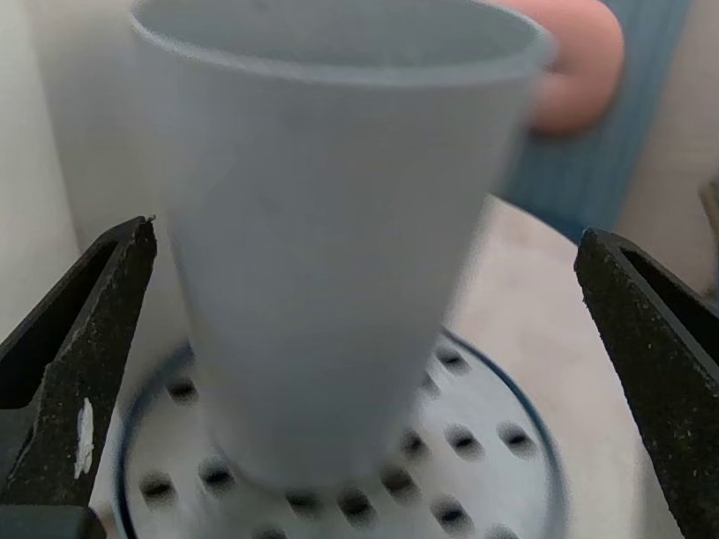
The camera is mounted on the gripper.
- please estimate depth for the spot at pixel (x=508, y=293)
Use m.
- About 0.34 meters
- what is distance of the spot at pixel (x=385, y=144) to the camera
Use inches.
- About 4 inches
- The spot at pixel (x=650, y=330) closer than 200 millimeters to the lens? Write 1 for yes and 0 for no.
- 1
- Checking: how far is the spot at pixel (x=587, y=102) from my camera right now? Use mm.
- About 963 millimeters
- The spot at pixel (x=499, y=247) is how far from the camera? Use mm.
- About 385 millimeters
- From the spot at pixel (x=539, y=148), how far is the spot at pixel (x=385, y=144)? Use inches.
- About 41 inches
